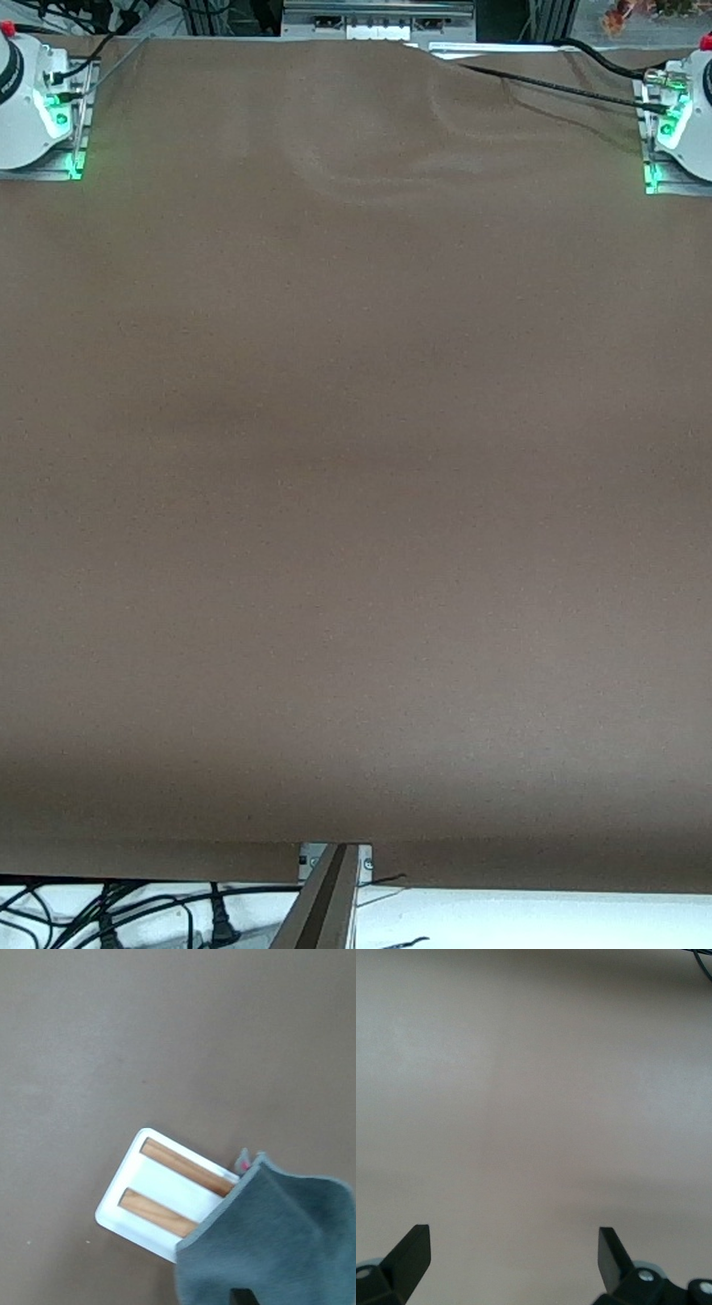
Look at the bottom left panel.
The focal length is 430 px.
Distance the end effector must still advance to draw even with the towel at (282, 1261)?
a: 12 cm b: 54 cm c: 33 cm d: 20 cm
a
Sideways, where's the towel at (282, 1261) compared to the fingertips?
a: 11 cm to the right b: 11 cm to the left
a
